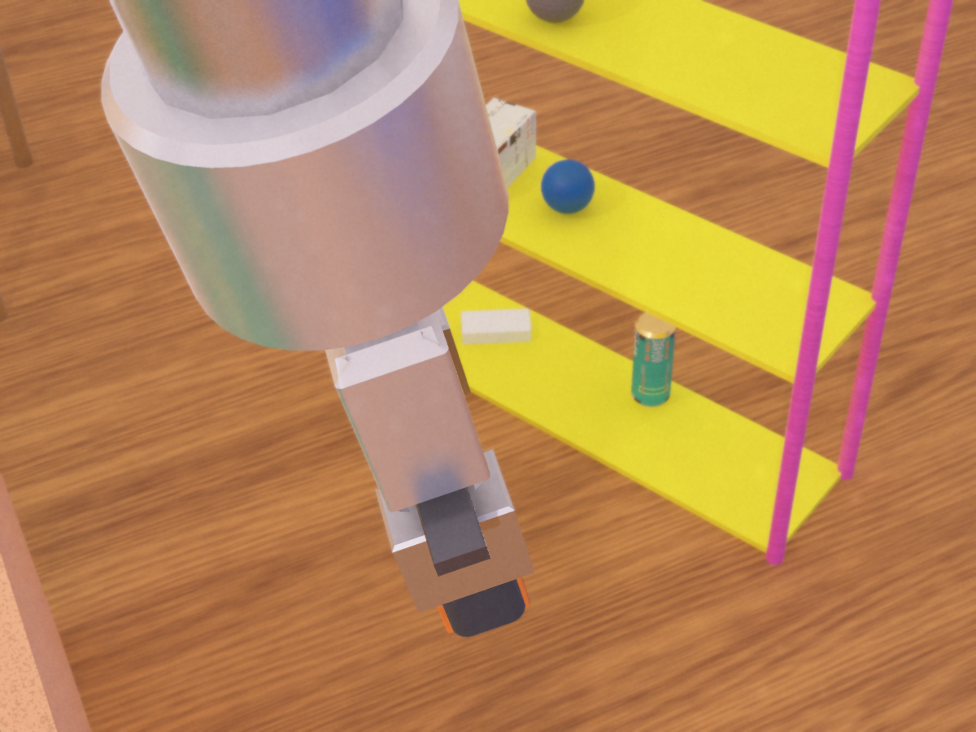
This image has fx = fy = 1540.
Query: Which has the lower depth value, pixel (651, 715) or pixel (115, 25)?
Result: Pixel (651, 715), it seems.
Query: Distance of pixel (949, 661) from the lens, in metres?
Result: The camera is 1.78 m from pixel (949, 661).
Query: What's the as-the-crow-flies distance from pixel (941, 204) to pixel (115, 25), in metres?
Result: Looks like 1.50 m.
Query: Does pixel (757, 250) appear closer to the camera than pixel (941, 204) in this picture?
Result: yes
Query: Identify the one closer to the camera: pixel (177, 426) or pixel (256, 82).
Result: Should be pixel (256, 82).
